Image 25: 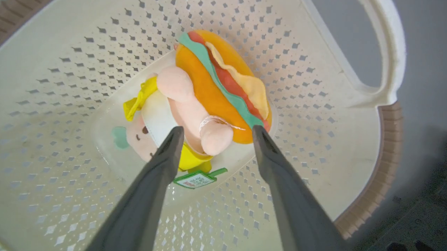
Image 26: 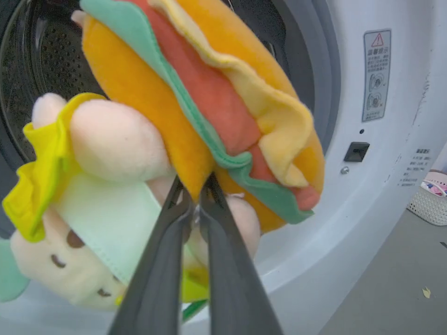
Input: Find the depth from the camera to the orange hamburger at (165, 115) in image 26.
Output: about 83 millimetres
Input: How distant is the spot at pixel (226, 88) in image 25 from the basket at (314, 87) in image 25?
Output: about 80 millimetres
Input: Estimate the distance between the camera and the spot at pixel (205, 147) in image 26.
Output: about 88 millimetres
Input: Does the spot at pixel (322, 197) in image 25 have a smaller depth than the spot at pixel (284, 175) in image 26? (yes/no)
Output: no
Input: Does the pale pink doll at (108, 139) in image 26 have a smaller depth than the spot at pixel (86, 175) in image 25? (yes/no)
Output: yes
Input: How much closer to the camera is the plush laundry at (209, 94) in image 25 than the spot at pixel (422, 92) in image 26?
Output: 45 millimetres
